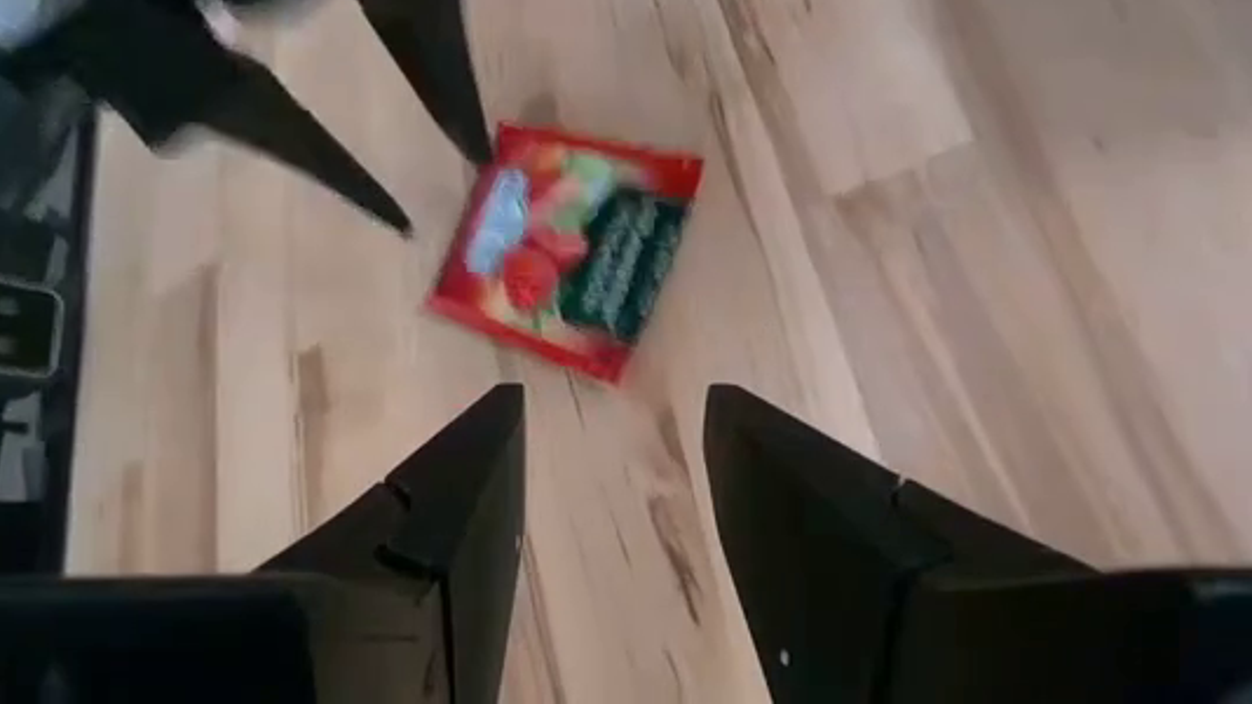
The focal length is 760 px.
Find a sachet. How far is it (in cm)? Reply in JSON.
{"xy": [570, 247], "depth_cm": 21.8}
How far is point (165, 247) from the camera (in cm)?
33.4
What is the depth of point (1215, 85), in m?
0.153
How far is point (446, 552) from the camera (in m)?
0.061
